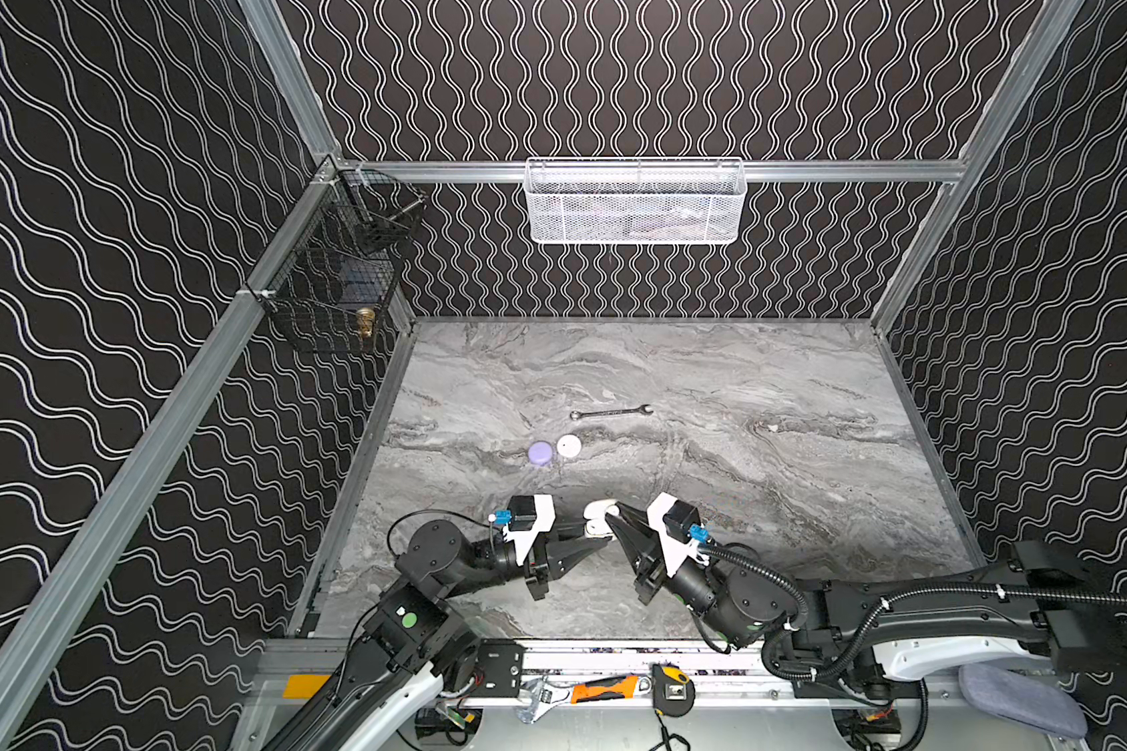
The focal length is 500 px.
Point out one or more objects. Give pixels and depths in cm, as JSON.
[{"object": "silver combination wrench", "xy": [645, 409], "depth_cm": 106.3}, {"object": "grey cloth pad", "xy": [1008, 694], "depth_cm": 72.1}, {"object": "black yellow tape measure", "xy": [669, 685], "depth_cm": 72.1}, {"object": "brass padlock in basket", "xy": [365, 316], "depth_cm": 83.3}, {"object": "black wire basket", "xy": [333, 288], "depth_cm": 94.9}]
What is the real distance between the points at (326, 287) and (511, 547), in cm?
66.8
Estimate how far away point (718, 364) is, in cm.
115.4
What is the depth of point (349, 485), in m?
1.012
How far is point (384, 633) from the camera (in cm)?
55.5
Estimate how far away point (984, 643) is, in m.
0.527
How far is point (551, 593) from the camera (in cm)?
83.7
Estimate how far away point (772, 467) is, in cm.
98.7
